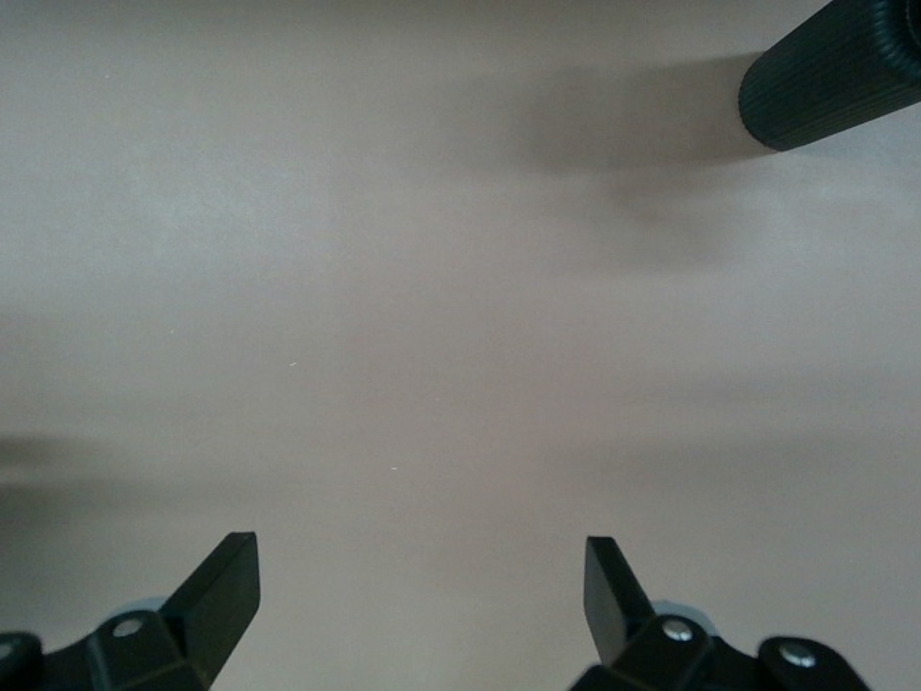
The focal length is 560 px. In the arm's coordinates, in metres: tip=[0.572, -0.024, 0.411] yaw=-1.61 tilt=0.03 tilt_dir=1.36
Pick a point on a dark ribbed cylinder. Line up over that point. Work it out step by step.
Dark ribbed cylinder: at (845, 68)
Spot straight below the gripper: (461, 361)
Error right in the picture ≈ 0.271 m
Error up in the picture ≈ 0.223 m
Picture right, in the arm's axes = (cos(yaw), sin(yaw)) = (cos(-1.61), sin(-1.61)) = (-0.039, -0.999)
Picture up, in the arm's axes = (-sin(yaw), cos(yaw)) = (0.999, -0.039)
Move = error right × picture right + error up × picture up = 0.271 × (-0.039, -0.999) + 0.223 × (0.999, -0.039) = (0.212, -0.279) m
Goal = tip + move = (0.572, -0.024) + (0.212, -0.279) = (0.784, -0.303) m
Length of the move = √(0.212² + (-0.279)²) = 0.350 m
Lined up to begin with (within 0.02 m)? 0.350 ≥ 0.02, so no
